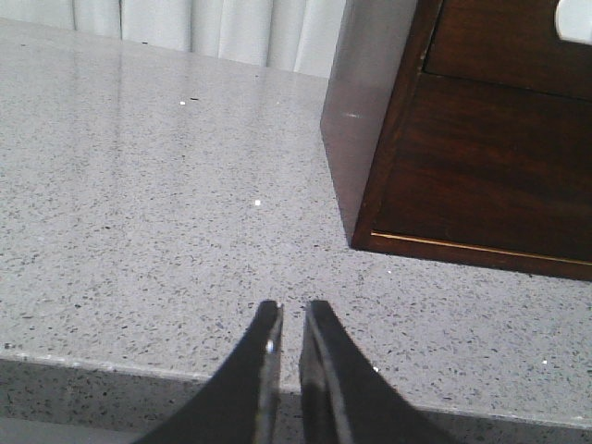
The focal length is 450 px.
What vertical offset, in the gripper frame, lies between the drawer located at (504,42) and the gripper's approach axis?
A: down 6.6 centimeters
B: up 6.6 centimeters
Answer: B
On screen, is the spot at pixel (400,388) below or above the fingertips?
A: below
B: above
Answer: A
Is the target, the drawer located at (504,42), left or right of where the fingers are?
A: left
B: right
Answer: B
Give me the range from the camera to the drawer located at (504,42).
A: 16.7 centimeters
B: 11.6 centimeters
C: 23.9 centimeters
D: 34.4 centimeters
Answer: C
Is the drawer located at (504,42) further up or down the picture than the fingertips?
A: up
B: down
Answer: A
